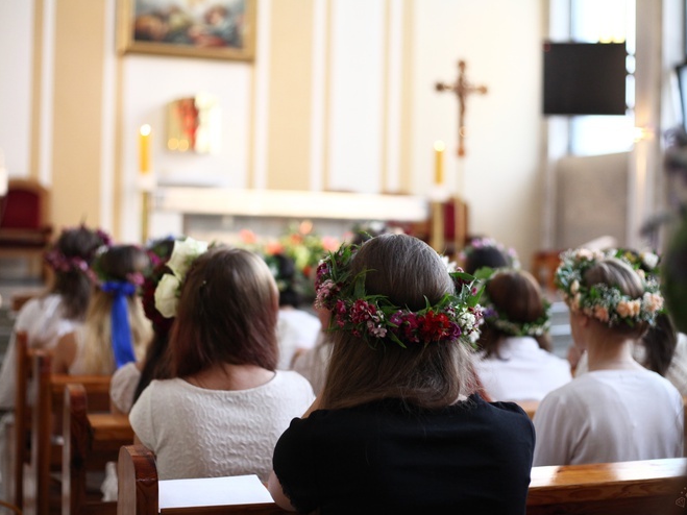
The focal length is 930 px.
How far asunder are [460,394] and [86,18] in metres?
9.94

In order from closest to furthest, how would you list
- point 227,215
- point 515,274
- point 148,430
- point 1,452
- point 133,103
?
point 148,430
point 515,274
point 1,452
point 227,215
point 133,103

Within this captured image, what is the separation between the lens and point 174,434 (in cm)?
215

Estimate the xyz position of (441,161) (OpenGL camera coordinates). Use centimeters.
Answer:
(79, 78, -752)

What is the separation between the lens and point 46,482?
10.7 feet

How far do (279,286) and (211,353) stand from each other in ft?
7.00

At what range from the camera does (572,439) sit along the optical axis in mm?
2361

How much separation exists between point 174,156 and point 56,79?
158 centimetres

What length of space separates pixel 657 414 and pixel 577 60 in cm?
331

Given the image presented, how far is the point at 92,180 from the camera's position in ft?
34.6

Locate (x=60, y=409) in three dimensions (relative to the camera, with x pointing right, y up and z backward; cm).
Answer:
(-97, -52, -319)

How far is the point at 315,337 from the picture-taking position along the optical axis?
4.39 meters

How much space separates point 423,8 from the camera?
11.8m

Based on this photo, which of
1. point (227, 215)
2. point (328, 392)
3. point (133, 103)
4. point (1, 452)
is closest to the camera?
point (328, 392)

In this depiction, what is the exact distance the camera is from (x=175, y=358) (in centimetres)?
228

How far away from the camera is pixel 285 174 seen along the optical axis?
1116cm

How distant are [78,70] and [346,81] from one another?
318 cm

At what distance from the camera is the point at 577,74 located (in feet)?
17.3

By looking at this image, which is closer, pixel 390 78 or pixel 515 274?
pixel 515 274

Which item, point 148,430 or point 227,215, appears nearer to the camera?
point 148,430

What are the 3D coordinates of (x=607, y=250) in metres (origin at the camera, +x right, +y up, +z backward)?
(0.91, 0.02, -3.19)

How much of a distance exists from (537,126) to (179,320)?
1064 cm

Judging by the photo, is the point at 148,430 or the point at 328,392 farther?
the point at 148,430
